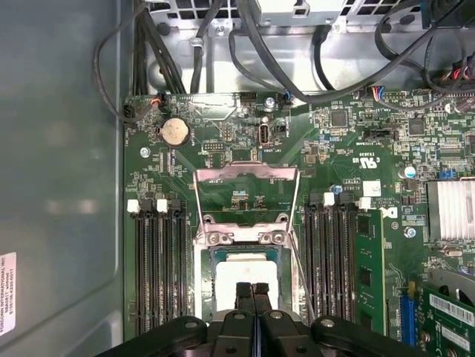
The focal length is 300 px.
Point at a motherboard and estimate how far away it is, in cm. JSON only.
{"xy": [241, 181], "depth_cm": 21.8}
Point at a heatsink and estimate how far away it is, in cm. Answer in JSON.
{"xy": [450, 197], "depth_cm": 20.3}
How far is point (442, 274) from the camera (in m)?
0.178
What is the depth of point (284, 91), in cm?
22.0
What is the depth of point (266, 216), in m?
0.217
